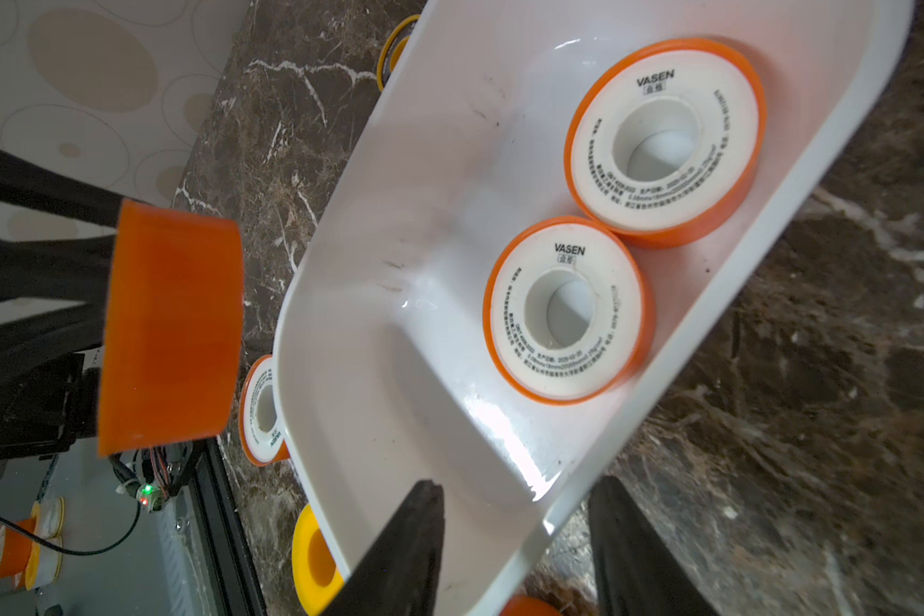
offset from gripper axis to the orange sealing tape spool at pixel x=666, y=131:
Right 6 cm and up 8 cm.
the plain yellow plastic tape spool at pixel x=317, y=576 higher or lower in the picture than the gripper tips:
Lower.
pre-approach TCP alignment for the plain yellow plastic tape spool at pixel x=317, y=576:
Left 12 cm and down 14 cm.
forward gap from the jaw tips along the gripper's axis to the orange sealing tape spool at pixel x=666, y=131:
10 cm.
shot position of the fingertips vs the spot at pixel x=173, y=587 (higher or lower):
Higher.
